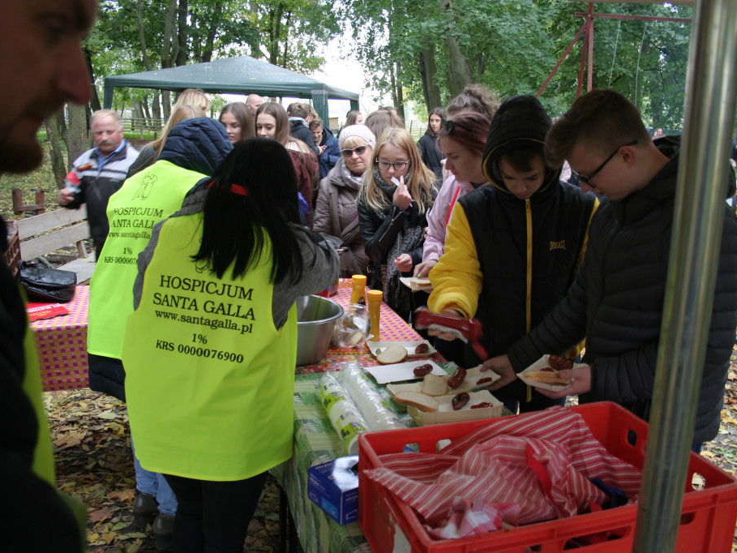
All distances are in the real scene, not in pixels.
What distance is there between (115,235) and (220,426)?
110 cm

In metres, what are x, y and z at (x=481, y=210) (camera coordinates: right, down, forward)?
(0.45, -0.27, 2.23)

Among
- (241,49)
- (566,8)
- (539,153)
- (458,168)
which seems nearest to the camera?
(539,153)

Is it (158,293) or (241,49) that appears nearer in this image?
(158,293)

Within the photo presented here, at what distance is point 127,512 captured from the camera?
121 inches

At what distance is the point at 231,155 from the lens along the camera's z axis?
5.81ft

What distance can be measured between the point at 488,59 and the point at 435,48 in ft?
6.26

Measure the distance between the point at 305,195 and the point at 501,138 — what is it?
279 centimetres

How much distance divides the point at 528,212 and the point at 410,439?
3.79 ft

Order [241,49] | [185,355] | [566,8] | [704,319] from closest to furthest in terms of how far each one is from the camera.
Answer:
[704,319], [185,355], [566,8], [241,49]

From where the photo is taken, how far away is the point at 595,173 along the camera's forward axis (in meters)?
1.68

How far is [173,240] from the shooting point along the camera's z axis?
1.74 m

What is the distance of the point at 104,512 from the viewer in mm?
3060

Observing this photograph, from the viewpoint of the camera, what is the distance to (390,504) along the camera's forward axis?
113cm

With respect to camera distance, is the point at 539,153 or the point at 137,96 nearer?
the point at 539,153

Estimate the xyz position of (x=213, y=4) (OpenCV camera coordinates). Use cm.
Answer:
(-538, -946, 1938)

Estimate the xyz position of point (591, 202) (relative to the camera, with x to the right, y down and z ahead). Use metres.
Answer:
(0.91, -0.30, 2.24)

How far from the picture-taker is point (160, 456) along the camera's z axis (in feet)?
5.82

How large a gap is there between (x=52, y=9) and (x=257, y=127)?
4.42m

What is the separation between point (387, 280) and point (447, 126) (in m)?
1.53

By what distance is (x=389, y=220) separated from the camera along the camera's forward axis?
3.76 m

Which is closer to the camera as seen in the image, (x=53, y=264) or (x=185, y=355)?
(x=185, y=355)

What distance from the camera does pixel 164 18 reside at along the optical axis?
1830cm
